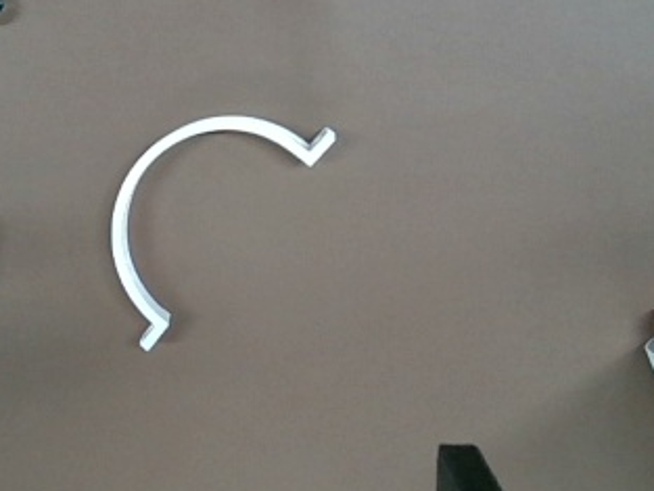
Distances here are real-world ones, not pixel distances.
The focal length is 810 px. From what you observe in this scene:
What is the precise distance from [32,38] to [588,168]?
0.401 m

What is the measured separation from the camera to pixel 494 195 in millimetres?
589

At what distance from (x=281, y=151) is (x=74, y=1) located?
177 mm

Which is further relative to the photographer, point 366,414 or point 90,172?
point 366,414

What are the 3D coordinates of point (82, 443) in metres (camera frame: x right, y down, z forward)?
(-0.180, 0.145, 0.598)

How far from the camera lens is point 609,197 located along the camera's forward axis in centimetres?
59.7

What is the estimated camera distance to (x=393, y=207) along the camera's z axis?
58.3cm

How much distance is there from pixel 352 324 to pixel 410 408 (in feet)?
0.254

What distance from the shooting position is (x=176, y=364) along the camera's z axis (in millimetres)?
592

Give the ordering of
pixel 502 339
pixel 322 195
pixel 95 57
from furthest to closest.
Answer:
pixel 502 339, pixel 322 195, pixel 95 57

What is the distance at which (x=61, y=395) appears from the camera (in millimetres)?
588

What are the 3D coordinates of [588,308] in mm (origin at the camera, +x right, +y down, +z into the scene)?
(188, 44, 614)

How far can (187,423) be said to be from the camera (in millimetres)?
602

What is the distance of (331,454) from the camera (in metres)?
0.619

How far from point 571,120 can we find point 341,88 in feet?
0.540

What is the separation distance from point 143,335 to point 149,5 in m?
0.234

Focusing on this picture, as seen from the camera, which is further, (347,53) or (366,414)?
(366,414)

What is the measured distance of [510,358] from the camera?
2.023ft

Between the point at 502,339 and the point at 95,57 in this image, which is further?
the point at 502,339

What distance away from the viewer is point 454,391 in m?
0.618

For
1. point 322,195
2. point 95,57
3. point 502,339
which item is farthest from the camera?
point 502,339

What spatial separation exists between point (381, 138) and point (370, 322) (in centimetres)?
13.3

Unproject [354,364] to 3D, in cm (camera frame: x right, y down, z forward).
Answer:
(1.8, 8.5, 60.5)
